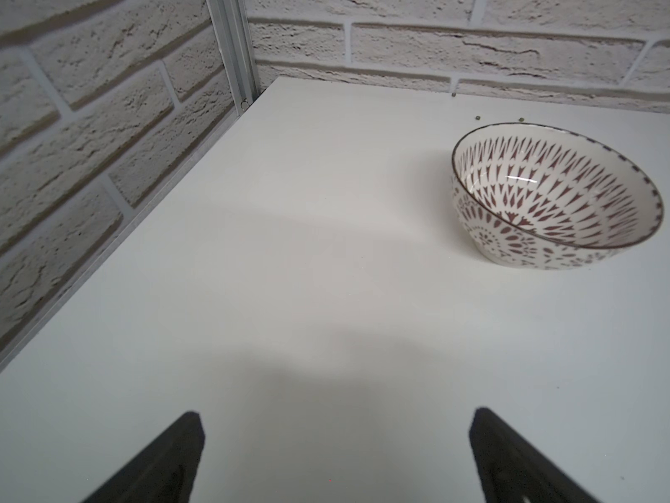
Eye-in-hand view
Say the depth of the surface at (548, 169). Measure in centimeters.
21.2 cm

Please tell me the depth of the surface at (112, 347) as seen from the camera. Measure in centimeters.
17.5 cm

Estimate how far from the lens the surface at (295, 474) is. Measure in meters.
0.132 m

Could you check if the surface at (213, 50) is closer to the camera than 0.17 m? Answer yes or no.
No

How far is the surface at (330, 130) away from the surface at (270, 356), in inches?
9.8 in

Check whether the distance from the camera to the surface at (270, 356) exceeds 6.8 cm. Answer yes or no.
Yes

